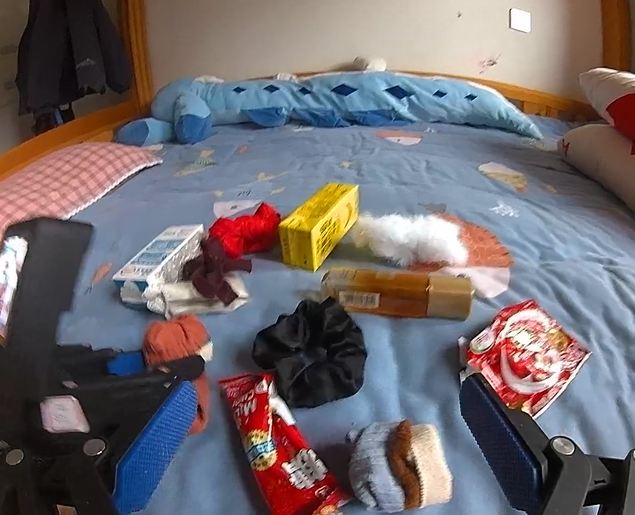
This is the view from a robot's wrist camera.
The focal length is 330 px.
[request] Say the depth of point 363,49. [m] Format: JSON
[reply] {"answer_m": 1.033}
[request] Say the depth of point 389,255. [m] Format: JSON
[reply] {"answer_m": 0.329}
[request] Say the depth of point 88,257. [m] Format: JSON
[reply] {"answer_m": 0.393}
